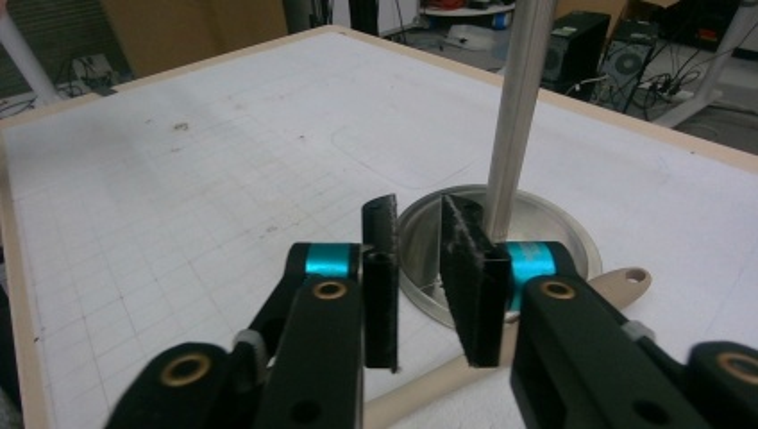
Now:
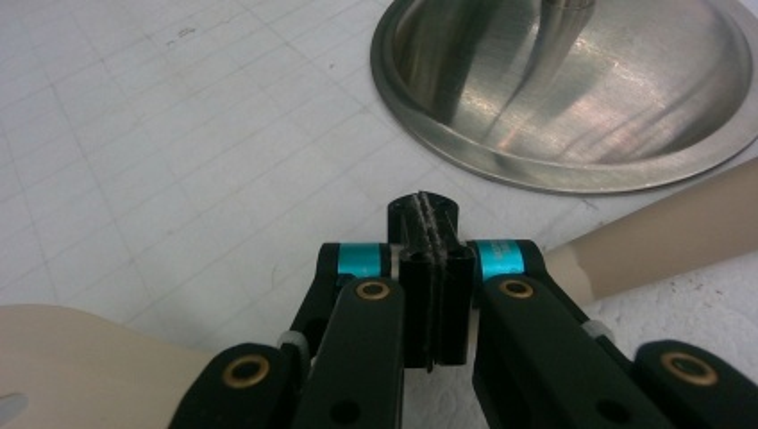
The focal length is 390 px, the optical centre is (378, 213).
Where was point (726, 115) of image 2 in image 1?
hidden
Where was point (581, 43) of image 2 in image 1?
hidden
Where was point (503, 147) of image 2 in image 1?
hidden
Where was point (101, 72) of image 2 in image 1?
[220, 256]
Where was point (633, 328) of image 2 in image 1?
hidden
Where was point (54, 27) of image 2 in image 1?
[184, 223]
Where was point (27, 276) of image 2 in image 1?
hidden
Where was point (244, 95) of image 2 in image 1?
hidden
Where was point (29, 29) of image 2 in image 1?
[168, 223]
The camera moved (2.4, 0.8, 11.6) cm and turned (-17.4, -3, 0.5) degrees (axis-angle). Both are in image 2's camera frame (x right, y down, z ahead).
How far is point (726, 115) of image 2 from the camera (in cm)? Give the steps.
Match in image 1: hidden, so can't triangulate
Estimated depth: about 12.6 cm
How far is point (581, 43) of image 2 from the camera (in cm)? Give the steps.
Match in image 1: hidden, so can't triangulate
Estimated depth: about 14.0 cm
